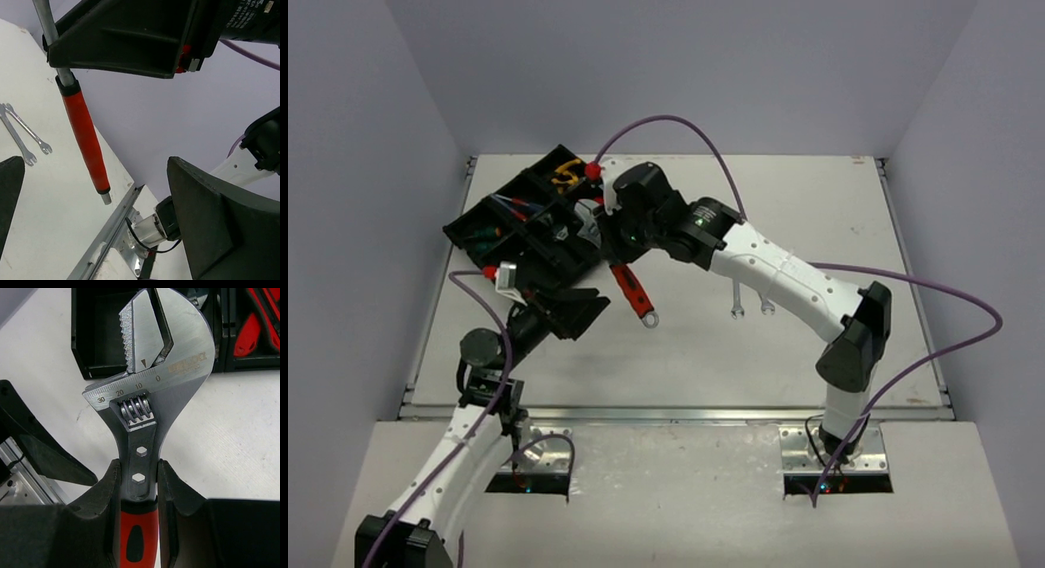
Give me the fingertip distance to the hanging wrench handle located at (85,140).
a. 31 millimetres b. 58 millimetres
a
